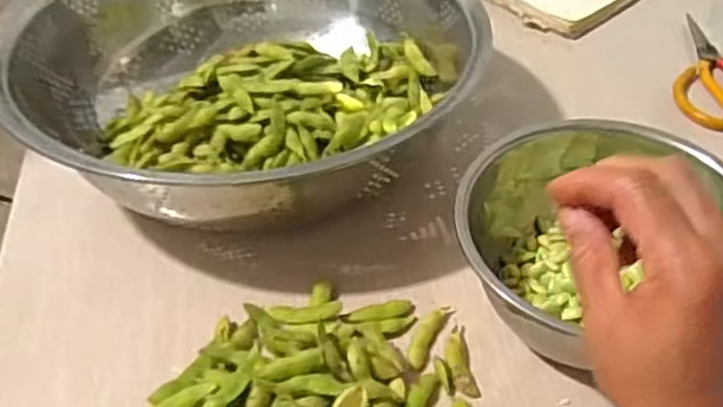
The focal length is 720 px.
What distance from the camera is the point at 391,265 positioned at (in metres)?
0.505

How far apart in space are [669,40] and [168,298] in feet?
1.718

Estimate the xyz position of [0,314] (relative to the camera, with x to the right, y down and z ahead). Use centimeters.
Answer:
(-22.0, 7.2, 49.3)

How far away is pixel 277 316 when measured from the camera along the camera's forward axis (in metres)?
0.468

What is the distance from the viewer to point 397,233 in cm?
52.6

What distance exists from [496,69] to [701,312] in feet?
1.479

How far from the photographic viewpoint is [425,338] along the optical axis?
1.469ft

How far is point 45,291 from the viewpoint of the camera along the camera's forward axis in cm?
50.8

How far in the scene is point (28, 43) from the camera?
56.7cm

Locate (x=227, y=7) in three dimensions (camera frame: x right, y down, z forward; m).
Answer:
(-0.101, -0.154, 0.624)

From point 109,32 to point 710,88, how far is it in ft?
1.661

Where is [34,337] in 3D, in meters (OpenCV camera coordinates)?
(-0.193, 0.084, 0.475)

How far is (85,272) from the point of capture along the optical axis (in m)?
0.519

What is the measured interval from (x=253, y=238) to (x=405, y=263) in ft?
0.359

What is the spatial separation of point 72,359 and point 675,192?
0.361 metres

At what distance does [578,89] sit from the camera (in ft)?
2.209

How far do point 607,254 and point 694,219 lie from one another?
0.123 feet

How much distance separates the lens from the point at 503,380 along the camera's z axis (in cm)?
42.7
